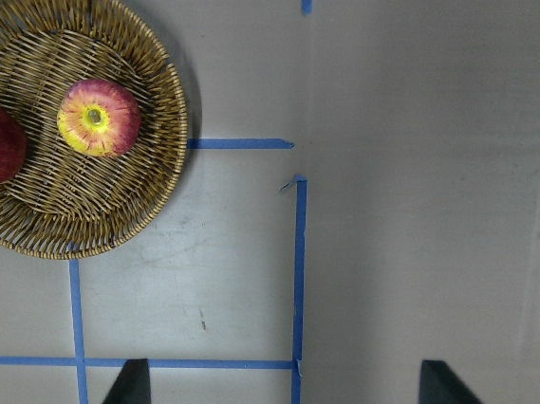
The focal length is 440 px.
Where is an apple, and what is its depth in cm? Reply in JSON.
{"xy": [98, 116], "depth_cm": 36.8}
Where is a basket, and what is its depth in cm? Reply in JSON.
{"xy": [15, 54], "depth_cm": 41.6}
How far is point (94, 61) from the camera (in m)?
0.417
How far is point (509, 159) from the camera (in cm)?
43.3
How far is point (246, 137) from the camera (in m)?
0.434
